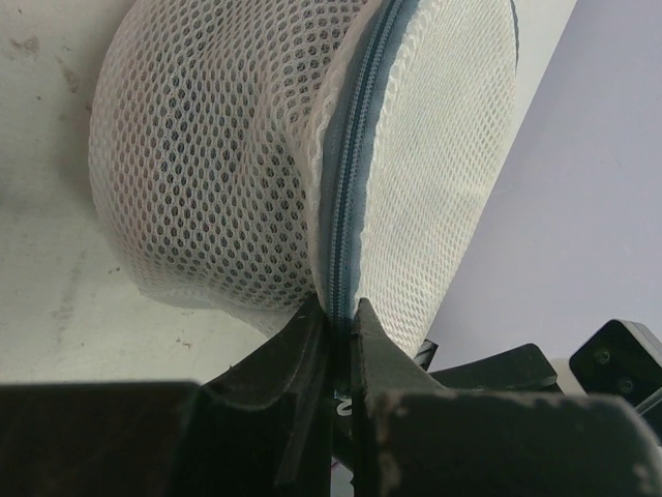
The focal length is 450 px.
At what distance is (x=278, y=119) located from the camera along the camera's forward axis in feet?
0.38

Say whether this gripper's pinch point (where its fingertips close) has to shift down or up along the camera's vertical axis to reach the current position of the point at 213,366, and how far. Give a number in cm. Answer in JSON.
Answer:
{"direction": "down", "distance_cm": 6.3}

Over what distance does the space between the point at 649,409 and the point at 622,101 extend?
558 millimetres

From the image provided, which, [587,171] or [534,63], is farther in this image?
[587,171]

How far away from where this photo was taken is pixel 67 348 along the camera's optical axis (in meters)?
0.22

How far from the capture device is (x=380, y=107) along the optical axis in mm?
107

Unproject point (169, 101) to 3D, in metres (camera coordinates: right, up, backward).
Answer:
(-0.048, 0.044, -0.136)

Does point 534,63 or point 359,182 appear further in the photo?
point 534,63

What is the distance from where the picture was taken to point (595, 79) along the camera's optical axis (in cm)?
63.1

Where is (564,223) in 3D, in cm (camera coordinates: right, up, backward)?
(34.9, 3.8, -64.8)

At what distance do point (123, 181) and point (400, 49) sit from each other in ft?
0.30

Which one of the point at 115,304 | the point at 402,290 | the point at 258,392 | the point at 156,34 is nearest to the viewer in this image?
the point at 258,392

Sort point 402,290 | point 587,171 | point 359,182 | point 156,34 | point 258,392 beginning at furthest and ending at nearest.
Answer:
point 587,171 > point 402,290 > point 156,34 > point 359,182 > point 258,392

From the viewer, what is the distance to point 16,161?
0.17 m

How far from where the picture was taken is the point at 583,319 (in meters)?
0.63

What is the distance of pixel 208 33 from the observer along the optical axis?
13.4cm

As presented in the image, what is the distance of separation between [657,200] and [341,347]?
652 mm

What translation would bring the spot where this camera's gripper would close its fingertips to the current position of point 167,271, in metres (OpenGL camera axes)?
(-0.057, 0.011, 0.000)

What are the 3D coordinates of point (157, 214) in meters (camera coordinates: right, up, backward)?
(-0.053, 0.010, -0.141)

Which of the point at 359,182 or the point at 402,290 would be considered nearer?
the point at 359,182

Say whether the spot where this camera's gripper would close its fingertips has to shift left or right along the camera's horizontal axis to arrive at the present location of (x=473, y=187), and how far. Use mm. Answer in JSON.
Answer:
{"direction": "right", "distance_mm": 60}

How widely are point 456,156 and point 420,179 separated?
1.09 inches

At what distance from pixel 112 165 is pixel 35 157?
0.06m

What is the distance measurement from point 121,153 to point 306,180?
0.07 meters

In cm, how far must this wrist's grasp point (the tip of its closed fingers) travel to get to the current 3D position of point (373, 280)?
1.4

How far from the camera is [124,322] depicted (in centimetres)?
24.1

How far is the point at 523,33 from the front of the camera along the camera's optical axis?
0.50 m
